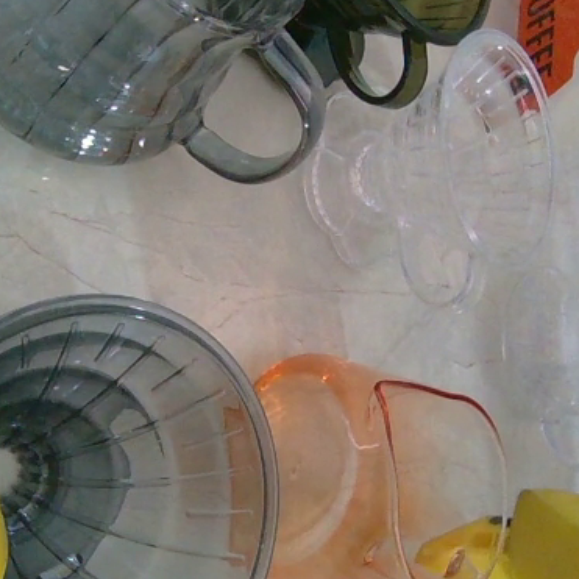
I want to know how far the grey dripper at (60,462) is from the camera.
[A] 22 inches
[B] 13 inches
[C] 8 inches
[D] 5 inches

C

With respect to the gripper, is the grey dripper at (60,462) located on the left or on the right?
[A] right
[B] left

B

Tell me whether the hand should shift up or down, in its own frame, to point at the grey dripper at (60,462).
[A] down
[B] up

A

